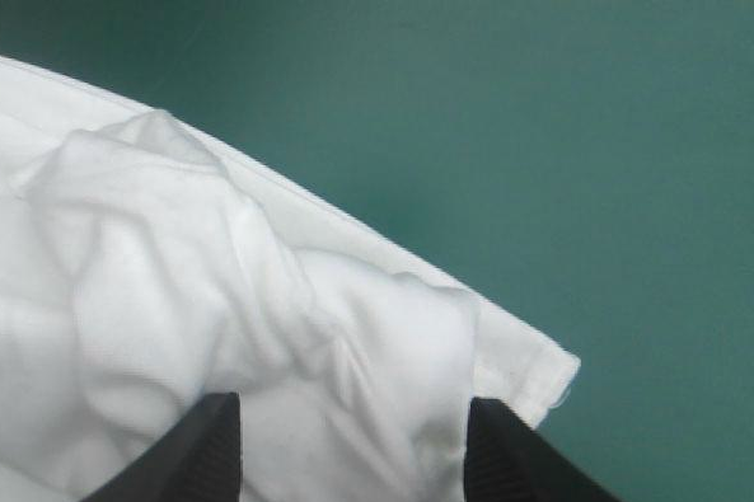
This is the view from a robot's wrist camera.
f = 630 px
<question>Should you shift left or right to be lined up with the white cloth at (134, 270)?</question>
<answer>left</answer>
